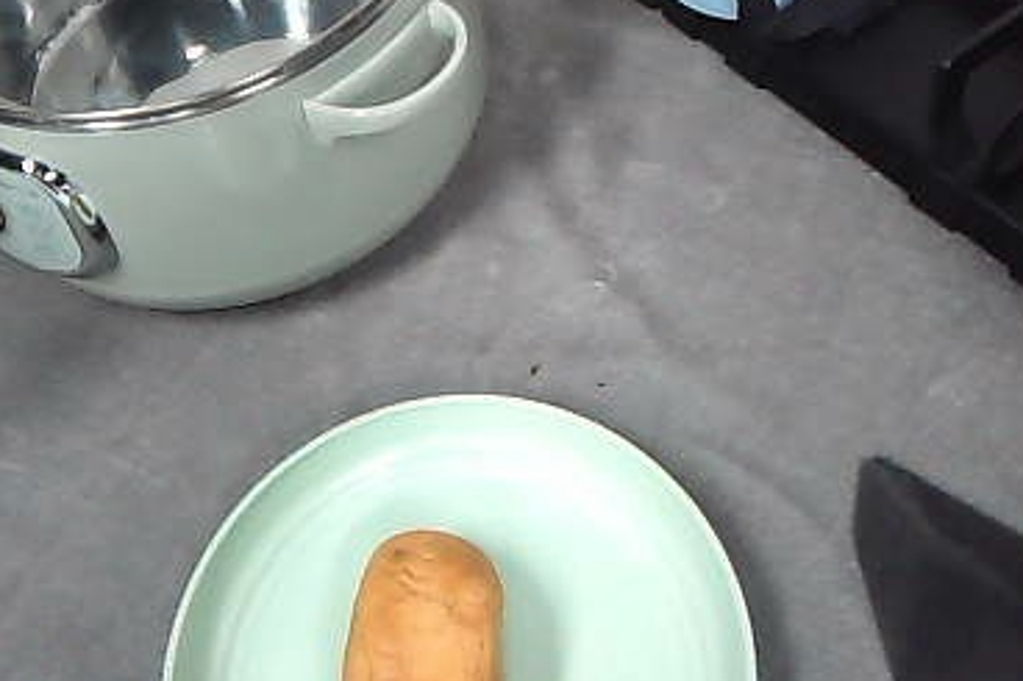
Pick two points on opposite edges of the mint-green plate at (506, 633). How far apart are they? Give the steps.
True size ≈ 19.9 cm
Endpoints: (173, 633), (749, 633)
Apparent size = 749 - 173 = 576 px
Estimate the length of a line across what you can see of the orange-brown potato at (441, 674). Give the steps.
True size ≈ 5.0 cm
Endpoints: (343, 674), (501, 674)
Apparent size = 501 - 343 = 158 px
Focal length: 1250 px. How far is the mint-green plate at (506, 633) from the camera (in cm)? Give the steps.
Distance from the camera = focal length · true size / apparent size = 1250 · 19.9 / 576 = 43.2 cm
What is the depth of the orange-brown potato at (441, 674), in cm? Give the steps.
Distance from the camera = focal length · true size / apparent size = 1250 · 5.0 / 158 = 39.6 cm
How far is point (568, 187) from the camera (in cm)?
57.8
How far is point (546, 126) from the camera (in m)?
0.60
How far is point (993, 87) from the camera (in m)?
0.56
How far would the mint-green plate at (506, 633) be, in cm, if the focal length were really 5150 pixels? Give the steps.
Distance from the camera = focal length · true size / apparent size = 5150 · 19.9 / 576 = 177.9 cm
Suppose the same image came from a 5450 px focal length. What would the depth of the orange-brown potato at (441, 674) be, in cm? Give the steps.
Distance from the camera = focal length · true size / apparent size = 5450 · 5.0 / 158 = 172.5 cm
